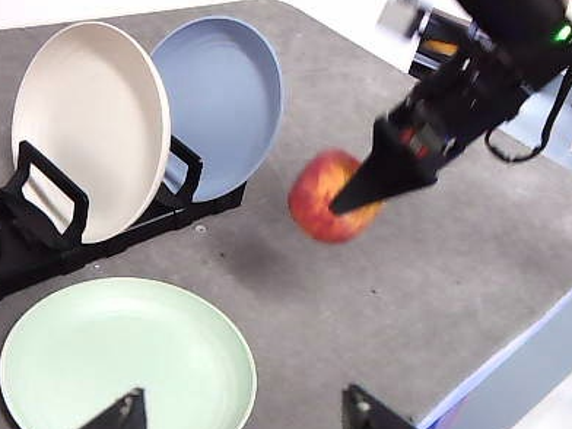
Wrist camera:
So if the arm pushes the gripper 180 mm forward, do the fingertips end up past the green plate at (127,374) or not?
nope

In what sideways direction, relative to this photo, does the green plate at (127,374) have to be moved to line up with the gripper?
right

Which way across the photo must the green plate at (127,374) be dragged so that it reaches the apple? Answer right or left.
right

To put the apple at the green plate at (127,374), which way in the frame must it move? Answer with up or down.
down

